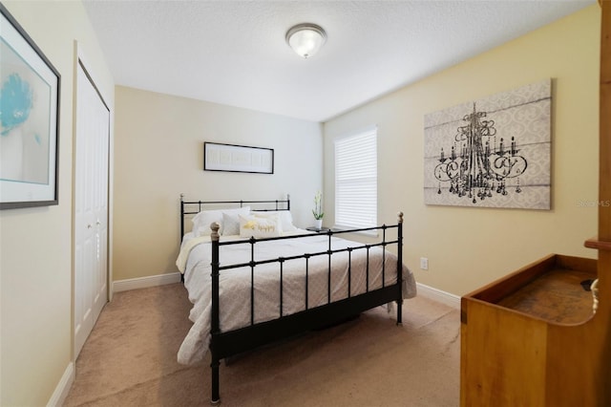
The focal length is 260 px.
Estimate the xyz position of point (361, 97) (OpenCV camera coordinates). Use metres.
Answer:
(0.75, -1.42, 3.48)

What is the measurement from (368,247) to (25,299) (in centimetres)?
206

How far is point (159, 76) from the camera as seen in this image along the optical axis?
2.88m

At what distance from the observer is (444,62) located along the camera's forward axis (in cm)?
258

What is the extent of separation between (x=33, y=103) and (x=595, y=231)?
3417 millimetres

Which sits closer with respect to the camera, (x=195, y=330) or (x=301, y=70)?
(x=195, y=330)

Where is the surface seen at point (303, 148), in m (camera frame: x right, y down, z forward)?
(-0.04, -0.95, 4.47)

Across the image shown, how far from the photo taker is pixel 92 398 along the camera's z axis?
1504 millimetres

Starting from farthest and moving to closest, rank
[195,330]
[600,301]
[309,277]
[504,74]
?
1. [504,74]
2. [309,277]
3. [195,330]
4. [600,301]

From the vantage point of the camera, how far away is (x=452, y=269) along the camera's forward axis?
8.84 ft

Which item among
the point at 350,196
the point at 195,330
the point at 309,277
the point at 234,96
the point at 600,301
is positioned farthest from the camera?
the point at 350,196

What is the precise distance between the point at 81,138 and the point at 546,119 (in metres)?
3.48

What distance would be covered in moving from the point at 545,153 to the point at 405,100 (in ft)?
5.12

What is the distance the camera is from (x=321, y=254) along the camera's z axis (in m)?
1.96

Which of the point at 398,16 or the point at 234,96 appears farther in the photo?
the point at 234,96

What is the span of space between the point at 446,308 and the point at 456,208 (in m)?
1.02

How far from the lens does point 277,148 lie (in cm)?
421

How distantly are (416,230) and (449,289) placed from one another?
703 mm

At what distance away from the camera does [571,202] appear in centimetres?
193

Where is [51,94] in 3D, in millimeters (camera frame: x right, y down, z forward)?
(-1289, -554, 1313)

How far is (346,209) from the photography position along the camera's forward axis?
4.21 m

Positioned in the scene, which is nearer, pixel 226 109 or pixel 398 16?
pixel 398 16

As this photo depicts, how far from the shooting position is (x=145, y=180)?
3250 millimetres
